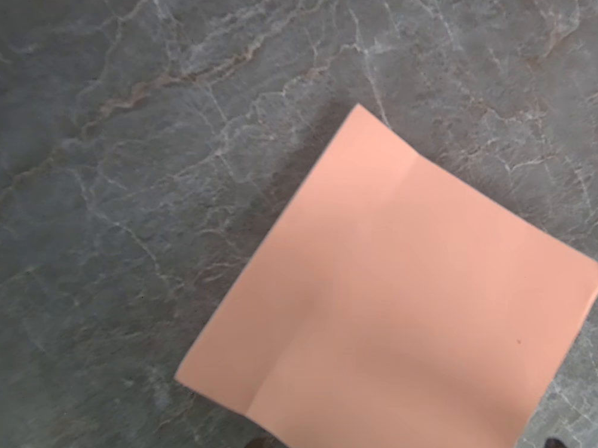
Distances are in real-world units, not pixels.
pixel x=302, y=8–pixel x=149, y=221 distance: 6.6 cm
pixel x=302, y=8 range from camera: 11.2 cm
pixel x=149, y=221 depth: 11.3 cm
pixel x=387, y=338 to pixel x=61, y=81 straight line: 9.6 cm
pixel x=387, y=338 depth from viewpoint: 9.6 cm
